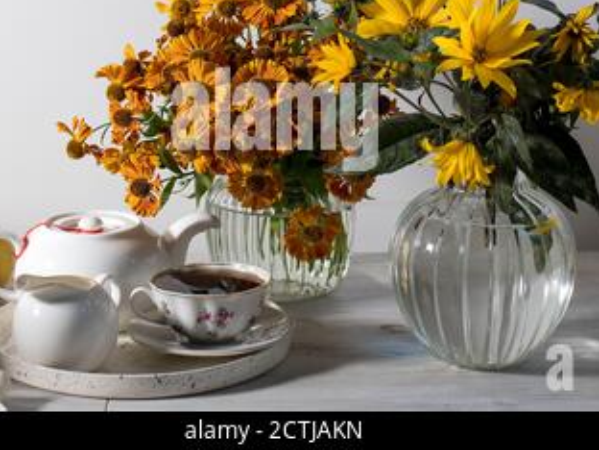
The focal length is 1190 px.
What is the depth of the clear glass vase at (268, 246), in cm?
142.8
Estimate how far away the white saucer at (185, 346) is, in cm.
123.4
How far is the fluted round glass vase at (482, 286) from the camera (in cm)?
117.6
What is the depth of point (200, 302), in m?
1.22
